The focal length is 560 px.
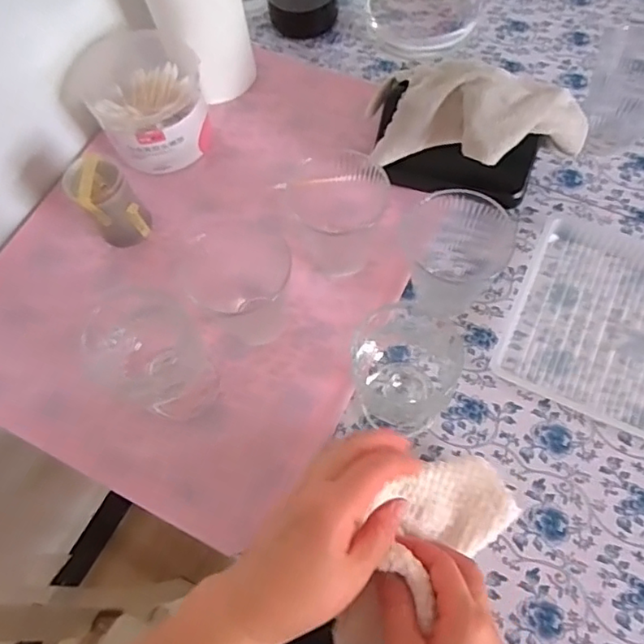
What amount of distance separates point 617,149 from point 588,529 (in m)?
0.344

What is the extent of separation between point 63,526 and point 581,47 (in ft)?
2.895

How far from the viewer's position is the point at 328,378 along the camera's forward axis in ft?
1.452

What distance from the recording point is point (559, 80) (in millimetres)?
562

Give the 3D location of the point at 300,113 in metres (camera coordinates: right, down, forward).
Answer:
(-0.022, -0.213, 0.571)

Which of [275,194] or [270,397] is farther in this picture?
[275,194]

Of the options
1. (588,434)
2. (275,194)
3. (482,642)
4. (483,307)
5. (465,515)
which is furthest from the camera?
(275,194)

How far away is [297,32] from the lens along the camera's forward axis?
0.607 m

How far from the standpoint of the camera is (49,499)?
75.4cm

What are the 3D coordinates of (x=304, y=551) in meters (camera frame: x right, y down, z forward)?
(-0.009, 0.117, 0.288)

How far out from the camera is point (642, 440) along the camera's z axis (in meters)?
0.410

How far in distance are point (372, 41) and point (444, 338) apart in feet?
1.146

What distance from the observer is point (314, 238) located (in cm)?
49.5

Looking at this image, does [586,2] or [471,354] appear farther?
[586,2]

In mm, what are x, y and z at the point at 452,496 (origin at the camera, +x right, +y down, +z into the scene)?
(88, 117, 377)

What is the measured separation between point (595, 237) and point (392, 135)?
0.197 m

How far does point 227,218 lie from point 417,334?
0.207m

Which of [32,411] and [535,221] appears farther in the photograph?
[535,221]

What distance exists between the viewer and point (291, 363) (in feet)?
1.474

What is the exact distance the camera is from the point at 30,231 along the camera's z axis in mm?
510

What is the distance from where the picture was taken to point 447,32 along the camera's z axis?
0.586 m

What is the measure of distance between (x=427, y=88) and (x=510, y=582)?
36.6cm

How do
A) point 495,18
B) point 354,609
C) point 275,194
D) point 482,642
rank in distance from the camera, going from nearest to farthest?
1. point 482,642
2. point 354,609
3. point 275,194
4. point 495,18
